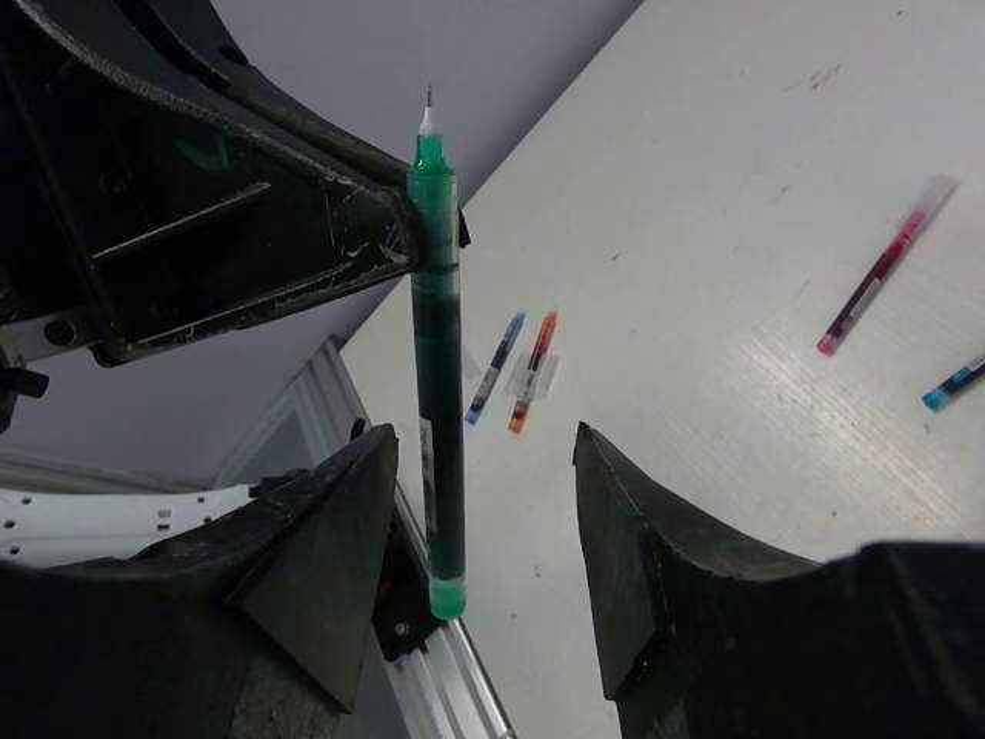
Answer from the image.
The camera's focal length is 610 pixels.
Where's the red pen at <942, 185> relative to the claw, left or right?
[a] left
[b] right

[b]

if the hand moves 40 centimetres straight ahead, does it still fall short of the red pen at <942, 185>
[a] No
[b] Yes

[a]

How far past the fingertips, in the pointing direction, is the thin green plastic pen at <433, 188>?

1.6 centimetres.

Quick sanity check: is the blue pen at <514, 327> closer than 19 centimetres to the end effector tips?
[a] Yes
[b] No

[b]

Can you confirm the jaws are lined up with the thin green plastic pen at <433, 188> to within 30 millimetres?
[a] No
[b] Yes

[a]

